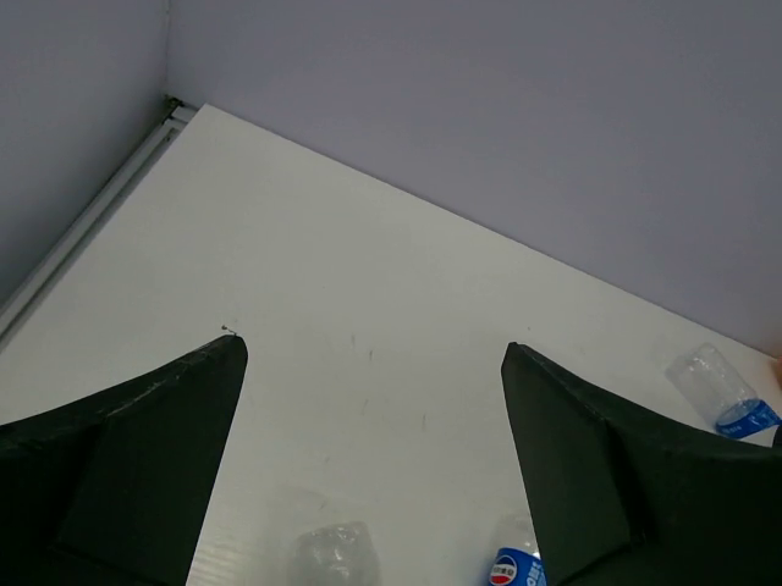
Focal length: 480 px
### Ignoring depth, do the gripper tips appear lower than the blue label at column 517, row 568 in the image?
no

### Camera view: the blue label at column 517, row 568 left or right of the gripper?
right

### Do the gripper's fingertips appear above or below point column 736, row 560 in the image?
above

